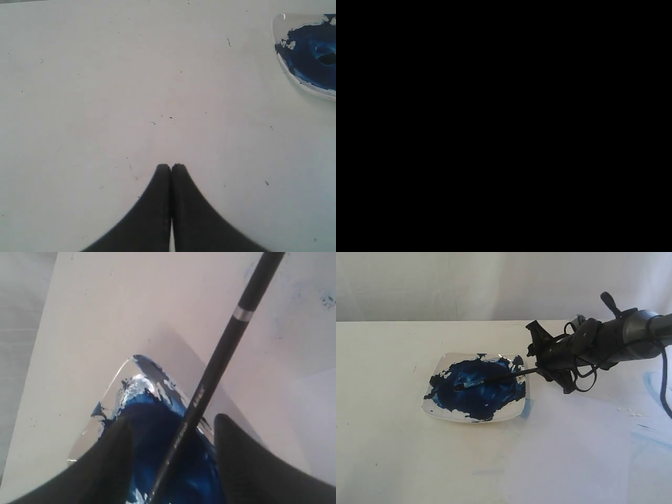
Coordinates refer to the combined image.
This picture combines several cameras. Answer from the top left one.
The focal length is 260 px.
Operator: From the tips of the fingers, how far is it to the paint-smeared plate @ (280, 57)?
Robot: 31.1 cm
